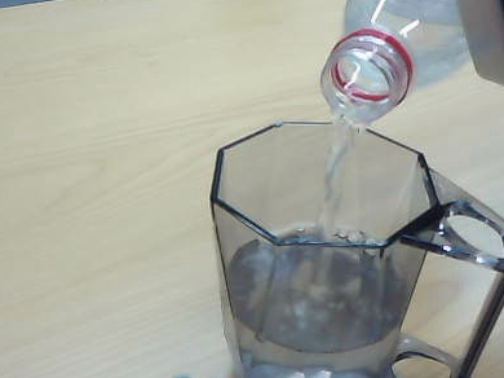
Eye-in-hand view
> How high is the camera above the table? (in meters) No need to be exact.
Roughly 0.22 metres
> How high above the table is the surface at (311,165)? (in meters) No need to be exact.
Roughly 0.09 metres
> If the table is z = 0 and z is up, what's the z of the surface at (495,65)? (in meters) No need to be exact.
Roughly 0.13 metres
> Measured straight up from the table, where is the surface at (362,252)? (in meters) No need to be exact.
Roughly 0.10 metres
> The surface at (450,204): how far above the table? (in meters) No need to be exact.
Roughly 0.10 metres
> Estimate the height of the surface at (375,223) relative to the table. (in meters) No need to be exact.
Roughly 0.07 metres
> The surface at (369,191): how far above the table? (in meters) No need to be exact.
Roughly 0.08 metres
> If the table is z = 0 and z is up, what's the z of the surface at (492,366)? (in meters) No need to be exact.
Roughly 0.00 metres
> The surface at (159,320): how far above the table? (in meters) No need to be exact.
Roughly 0.00 metres
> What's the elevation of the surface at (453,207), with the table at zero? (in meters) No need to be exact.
Roughly 0.10 metres
